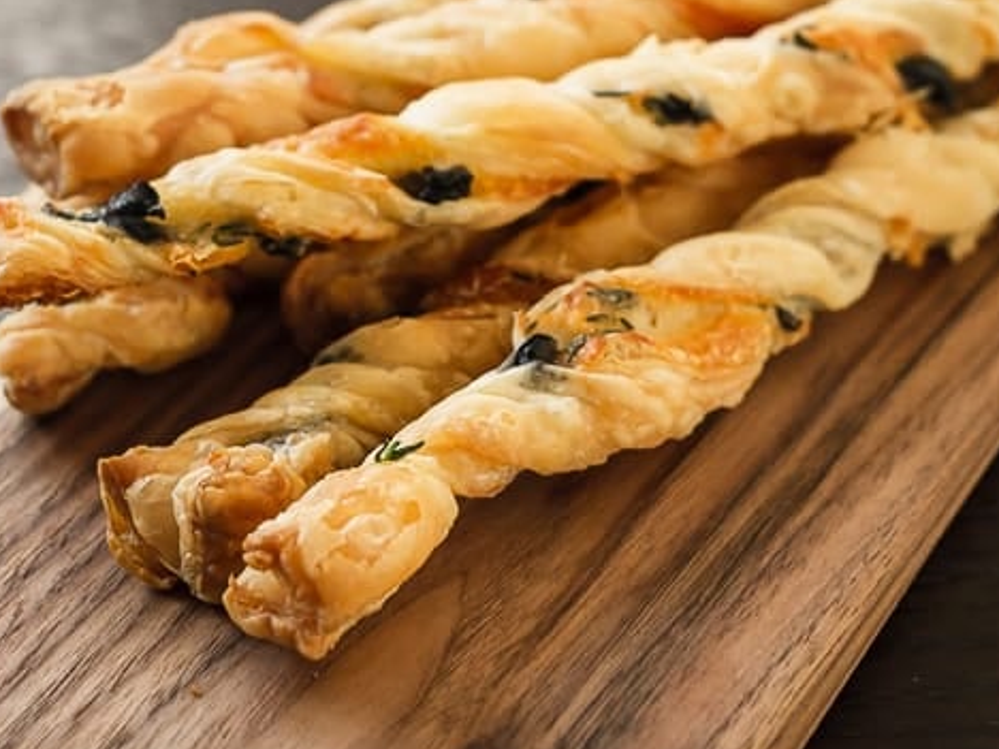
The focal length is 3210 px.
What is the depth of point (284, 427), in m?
0.393
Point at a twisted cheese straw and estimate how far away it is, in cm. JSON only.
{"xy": [389, 376], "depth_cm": 40.0}
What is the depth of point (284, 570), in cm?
36.9
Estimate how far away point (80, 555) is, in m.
0.397
